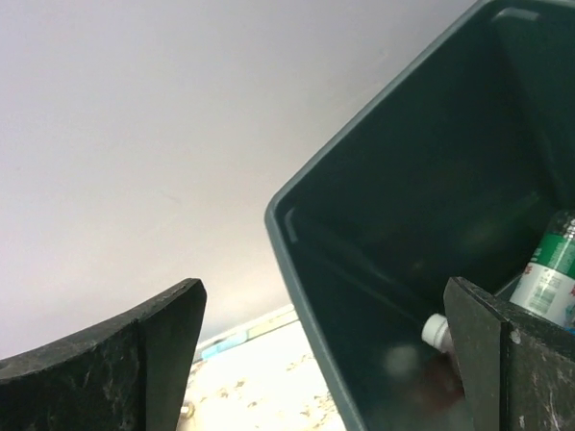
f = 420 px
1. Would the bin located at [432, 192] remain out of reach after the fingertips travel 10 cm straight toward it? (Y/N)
Y.
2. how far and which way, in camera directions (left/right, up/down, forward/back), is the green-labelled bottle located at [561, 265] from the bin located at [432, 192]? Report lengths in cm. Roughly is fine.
Right 15 cm, down 7 cm and forward 4 cm.
